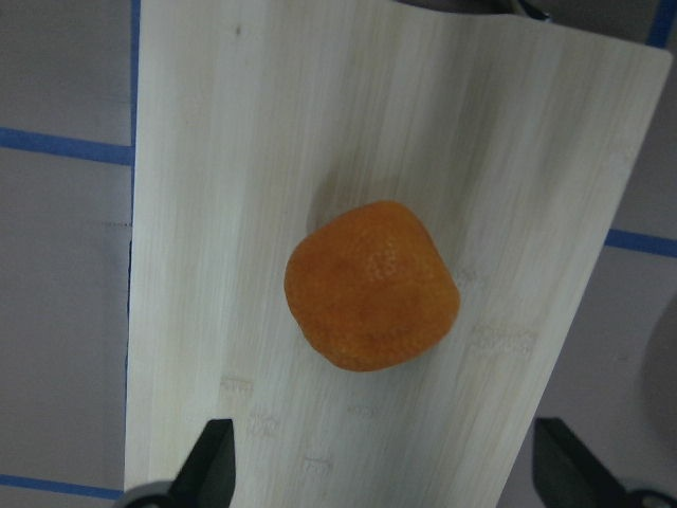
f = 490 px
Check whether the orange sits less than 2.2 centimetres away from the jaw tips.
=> No
